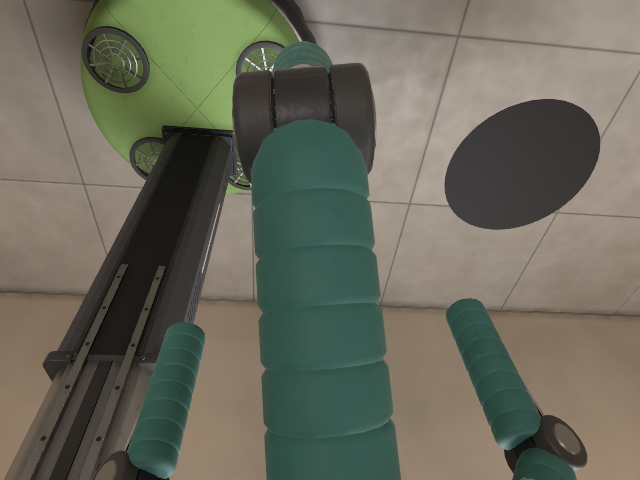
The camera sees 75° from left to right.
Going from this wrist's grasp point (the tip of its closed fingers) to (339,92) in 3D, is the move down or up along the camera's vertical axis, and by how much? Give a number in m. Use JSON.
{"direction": "up", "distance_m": 0.022}

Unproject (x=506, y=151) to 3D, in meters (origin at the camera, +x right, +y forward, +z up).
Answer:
(0.336, 0.747, 0.160)

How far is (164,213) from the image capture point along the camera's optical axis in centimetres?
75.5

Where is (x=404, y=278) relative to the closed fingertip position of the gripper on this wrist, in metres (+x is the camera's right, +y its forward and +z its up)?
(0.349, 1.578, -0.153)

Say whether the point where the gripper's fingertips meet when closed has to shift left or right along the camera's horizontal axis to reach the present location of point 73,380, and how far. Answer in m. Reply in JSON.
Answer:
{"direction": "left", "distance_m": 0.295}

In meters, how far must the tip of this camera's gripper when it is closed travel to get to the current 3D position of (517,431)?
0.072

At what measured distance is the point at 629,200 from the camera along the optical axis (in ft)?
4.865

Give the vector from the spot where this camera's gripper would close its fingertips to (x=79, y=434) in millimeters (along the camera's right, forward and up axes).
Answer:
(-264, 323, -208)

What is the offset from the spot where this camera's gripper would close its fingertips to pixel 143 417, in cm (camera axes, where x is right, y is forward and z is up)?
(-5.0, -1.4, -4.5)

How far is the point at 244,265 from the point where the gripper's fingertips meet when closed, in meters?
1.532

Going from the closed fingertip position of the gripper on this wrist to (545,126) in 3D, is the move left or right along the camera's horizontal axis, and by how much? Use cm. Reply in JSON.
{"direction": "right", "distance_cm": 39.0}

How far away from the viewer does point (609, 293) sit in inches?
71.42

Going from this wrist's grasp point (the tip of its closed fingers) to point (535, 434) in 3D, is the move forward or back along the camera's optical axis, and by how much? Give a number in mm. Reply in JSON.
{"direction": "back", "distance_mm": 23}

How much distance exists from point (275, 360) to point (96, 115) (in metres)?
1.109

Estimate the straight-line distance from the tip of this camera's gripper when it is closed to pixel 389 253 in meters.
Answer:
1.508

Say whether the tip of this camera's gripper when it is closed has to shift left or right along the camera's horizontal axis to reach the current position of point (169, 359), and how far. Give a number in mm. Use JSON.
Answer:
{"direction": "left", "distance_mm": 48}

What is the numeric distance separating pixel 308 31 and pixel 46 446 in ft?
3.108

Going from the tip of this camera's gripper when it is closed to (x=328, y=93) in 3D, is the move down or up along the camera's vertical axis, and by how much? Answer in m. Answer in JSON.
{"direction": "up", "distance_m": 0.022}

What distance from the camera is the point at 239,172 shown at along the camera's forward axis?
1.082m

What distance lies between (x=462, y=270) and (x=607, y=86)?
0.791m
